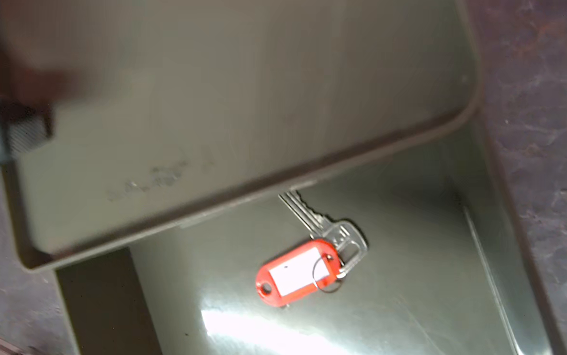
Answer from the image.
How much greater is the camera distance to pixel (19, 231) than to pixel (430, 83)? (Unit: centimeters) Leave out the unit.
4.3
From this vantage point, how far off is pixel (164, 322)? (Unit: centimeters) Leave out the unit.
19.5
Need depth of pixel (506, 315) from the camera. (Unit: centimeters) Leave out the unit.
14.4
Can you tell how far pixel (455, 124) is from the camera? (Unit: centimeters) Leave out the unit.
9.1
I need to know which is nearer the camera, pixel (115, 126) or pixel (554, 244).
pixel (115, 126)
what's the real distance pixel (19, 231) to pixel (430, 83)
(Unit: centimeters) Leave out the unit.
18.4
